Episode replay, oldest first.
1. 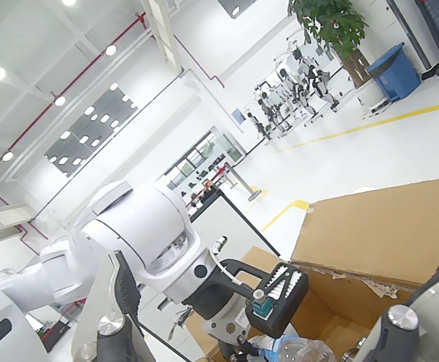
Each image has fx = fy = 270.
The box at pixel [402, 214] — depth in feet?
Estimated at 0.9 ft.
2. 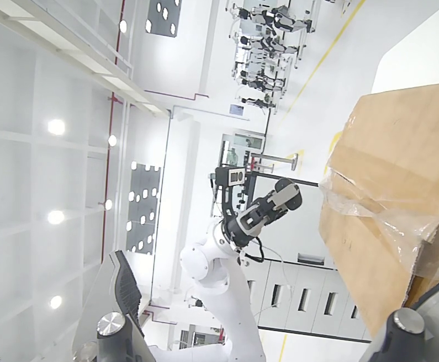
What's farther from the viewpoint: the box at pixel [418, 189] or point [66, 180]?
Point [66, 180], by depth.
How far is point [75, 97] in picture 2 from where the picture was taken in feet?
Roughly 17.7 ft.
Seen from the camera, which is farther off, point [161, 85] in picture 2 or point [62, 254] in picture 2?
Point [161, 85] in picture 2 is the farther one.
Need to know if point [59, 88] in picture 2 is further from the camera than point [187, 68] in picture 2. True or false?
False
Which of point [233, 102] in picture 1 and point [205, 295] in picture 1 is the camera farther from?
Point [233, 102] in picture 1 sits farther back.
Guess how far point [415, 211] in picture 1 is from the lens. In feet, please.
It's 0.9 ft away.
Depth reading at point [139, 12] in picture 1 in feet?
The camera is 19.9 ft from point [139, 12] in picture 1.
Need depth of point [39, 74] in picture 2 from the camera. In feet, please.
Roughly 15.4 ft.
